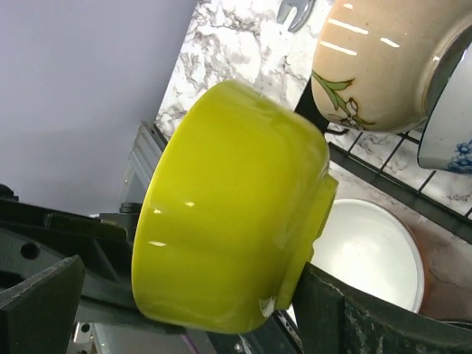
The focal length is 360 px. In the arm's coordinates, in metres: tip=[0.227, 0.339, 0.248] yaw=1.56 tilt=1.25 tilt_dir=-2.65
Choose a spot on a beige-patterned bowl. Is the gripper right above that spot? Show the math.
Beige-patterned bowl: at (384, 63)
Where the gripper would land: (414, 259)
Error right in the image ≈ 0.032 m (as if seen from straight overhead; perspective puts the point's pixel left of the landing spot)
Error up in the image ≈ 0.112 m
Image right, in the arm's axes = (cos(yaw), sin(yaw)) = (cos(1.56), sin(1.56)) = (0.011, 1.000)
Image up, in the arm's axes = (-sin(yaw), cos(yaw)) = (-1.000, 0.011)
Move = error right × image right + error up × image up = 0.032 × (0.011, 1.000) + 0.112 × (-1.000, 0.011) = (-0.112, 0.033) m
Target = tip + move = (0.227, 0.339) + (-0.112, 0.033) = (0.115, 0.372) m
Distance to move = √((-0.112)² + 0.033²) = 0.117 m
Lined up (within 0.02 m)? 0.117 ≥ 0.02, so no
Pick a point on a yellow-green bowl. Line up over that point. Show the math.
Yellow-green bowl: at (231, 208)
Where the gripper would land: (414, 259)
Error right in the image ≈ 0.044 m (as if seen from straight overhead; perspective puts the point's pixel left of the landing spot)
Error up in the image ≈ 0.018 m
Image right, in the arm's axes = (cos(yaw), sin(yaw)) = (cos(1.56), sin(1.56)) = (0.011, 1.000)
Image up, in the arm's axes = (-sin(yaw), cos(yaw)) = (-1.000, 0.011)
Move = error right × image right + error up × image up = 0.044 × (0.011, 1.000) + 0.018 × (-1.000, 0.011) = (-0.018, 0.044) m
Target = tip + move = (0.227, 0.339) + (-0.018, 0.044) = (0.209, 0.383) m
Distance to move = √((-0.018)² + 0.044²) = 0.048 m
Lined up already (within 0.02 m)? 0.048 ≥ 0.02, so no
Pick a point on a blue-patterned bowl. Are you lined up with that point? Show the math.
Blue-patterned bowl: at (458, 117)
Where the gripper would land: (414, 259)
Error right in the image ≈ 0.065 m
Error up in the image ≈ 0.068 m
Image right, in the arm's axes = (cos(yaw), sin(yaw)) = (cos(1.56), sin(1.56)) = (0.011, 1.000)
Image up, in the arm's axes = (-sin(yaw), cos(yaw)) = (-1.000, 0.011)
Move = error right × image right + error up × image up = 0.065 × (0.011, 1.000) + 0.068 × (-1.000, 0.011) = (-0.067, 0.066) m
Target = tip + move = (0.227, 0.339) + (-0.067, 0.066) = (0.160, 0.405) m
Distance to move = √((-0.067)² + 0.066²) = 0.094 m
Lined up (within 0.02 m)? 0.094 ≥ 0.02, so no
